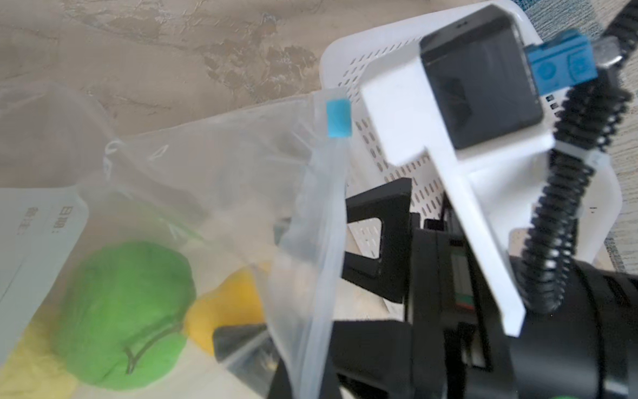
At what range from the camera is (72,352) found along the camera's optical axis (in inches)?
7.06

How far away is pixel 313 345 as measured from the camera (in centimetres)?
8.9

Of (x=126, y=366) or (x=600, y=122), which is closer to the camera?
(x=600, y=122)

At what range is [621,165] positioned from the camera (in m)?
0.616

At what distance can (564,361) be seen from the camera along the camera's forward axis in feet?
0.424

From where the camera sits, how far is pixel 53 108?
0.841 ft

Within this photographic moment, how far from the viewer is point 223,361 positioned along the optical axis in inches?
5.95

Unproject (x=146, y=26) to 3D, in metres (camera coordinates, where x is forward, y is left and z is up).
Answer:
(0.303, 0.154, 0.145)

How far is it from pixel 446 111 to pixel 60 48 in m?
0.301

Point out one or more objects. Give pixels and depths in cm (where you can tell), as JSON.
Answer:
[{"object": "ribbed black cable", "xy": [549, 218]}, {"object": "white bracket", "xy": [403, 100], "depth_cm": 10.7}]

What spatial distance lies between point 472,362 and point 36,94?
31.0 centimetres

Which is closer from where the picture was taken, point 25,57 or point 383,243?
point 383,243

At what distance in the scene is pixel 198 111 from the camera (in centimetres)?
31.2

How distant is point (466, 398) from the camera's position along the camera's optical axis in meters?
0.109

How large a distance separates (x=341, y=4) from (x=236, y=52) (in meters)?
0.172

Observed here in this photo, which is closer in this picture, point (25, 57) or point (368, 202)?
point (368, 202)

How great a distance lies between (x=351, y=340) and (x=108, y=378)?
0.424 ft

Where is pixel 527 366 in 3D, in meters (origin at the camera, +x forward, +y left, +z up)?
(0.130, -0.068, -0.050)
